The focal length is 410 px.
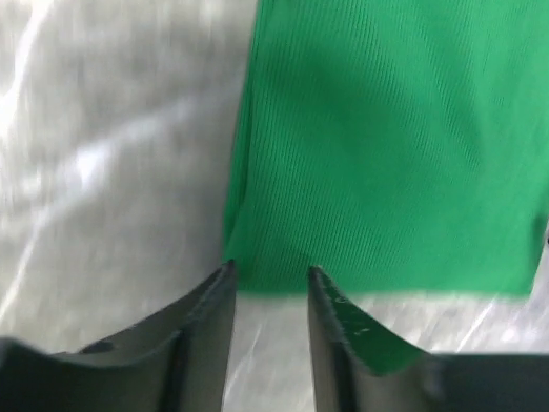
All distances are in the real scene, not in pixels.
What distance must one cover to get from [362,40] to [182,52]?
60mm

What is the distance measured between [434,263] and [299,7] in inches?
5.10

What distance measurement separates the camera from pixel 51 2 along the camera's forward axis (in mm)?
121

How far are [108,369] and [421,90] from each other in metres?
0.14

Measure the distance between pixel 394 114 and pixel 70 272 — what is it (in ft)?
0.43

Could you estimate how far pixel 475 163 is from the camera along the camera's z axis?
177 mm

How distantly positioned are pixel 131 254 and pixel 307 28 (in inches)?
4.02

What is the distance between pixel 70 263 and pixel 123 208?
0.089 ft

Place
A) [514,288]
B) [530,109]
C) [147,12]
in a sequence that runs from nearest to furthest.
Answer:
[147,12] → [530,109] → [514,288]

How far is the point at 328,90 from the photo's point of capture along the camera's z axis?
0.480 feet

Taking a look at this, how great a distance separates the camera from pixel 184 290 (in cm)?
17.0

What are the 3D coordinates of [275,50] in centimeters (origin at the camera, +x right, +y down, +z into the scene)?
(0.0, -5.2, 14.2)

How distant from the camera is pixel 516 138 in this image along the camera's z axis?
0.614 feet

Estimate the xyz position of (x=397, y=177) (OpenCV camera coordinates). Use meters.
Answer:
(0.050, -0.012, 0.165)

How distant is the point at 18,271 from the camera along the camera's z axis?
0.14 m

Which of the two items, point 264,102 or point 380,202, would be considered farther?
point 380,202

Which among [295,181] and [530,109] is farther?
[530,109]

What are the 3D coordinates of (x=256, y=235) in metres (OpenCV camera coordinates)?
(-0.007, 0.012, 0.162)

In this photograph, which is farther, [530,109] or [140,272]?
[530,109]

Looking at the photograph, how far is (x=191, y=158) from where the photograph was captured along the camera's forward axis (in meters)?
0.15

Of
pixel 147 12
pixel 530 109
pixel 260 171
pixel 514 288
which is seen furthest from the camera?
pixel 514 288

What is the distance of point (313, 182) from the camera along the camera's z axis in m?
0.16

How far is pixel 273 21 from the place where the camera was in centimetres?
14.1
